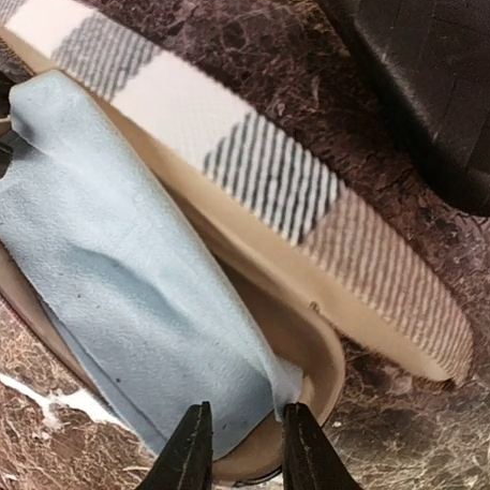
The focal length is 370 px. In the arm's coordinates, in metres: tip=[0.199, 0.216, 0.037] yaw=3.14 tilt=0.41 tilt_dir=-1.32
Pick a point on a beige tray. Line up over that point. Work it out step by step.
Beige tray: pixel (326, 356)
Where the gripper would land: (250, 407)
Gap right in the image: about 0.021 m
Gap up in the image: about 0.016 m
Image right, in the arm's axes = (cos(yaw), sin(yaw)) = (cos(3.14), sin(3.14)) = (-1.000, 0.002)
Image up, in the arm's axes = (-sin(yaw), cos(yaw)) = (-0.002, -1.000)
Move = gap right * image right + gap up * image up = 0.021 * (-1.000, 0.002) + 0.016 * (-0.002, -1.000) = (-0.021, -0.016) m
New position = tip + move = (0.199, 0.216) + (-0.021, -0.016) = (0.178, 0.200) m
Distance to move = sqrt((-0.021)^2 + (-0.016)^2) = 0.026 m
Lined up before moving (within 0.02 m)? 0.026 >= 0.02, so no
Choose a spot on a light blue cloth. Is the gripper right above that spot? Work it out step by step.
Light blue cloth: pixel (117, 265)
Where the gripper would land: (250, 407)
Gap right in the image: about -0.041 m
Gap up in the image: about 0.041 m
Image right, in the arm's axes = (cos(yaw), sin(yaw)) = (cos(3.14), sin(3.14)) = (-1.000, 0.002)
Image up, in the arm's axes = (-sin(yaw), cos(yaw)) = (-0.002, -1.000)
Move = gap right * image right + gap up * image up = -0.041 * (-1.000, 0.002) + 0.041 * (-0.002, -1.000) = (0.041, -0.041) m
New position = tip + move = (0.199, 0.216) + (0.041, -0.041) = (0.240, 0.175) m
Distance to move = sqrt(0.041^2 + (-0.041)^2) = 0.058 m
Lined up (within 0.02 m)? 0.058 >= 0.02, so no
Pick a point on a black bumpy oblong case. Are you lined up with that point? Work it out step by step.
Black bumpy oblong case: pixel (460, 83)
Where the gripper would land: (250, 407)
Gap right in the image: about 0.054 m
Gap up in the image: about 0.088 m
Image right, in the arm's axes = (cos(yaw), sin(yaw)) = (cos(3.14), sin(3.14)) = (-1.000, 0.002)
Image up, in the arm's axes = (-sin(yaw), cos(yaw)) = (-0.002, -1.000)
Move = gap right * image right + gap up * image up = 0.054 * (-1.000, 0.002) + 0.088 * (-0.002, -1.000) = (-0.054, -0.088) m
New position = tip + move = (0.199, 0.216) + (-0.054, -0.088) = (0.145, 0.128) m
Distance to move = sqrt((-0.054)^2 + (-0.088)^2) = 0.103 m
Lined up (within 0.02 m)? 0.103 >= 0.02, so no
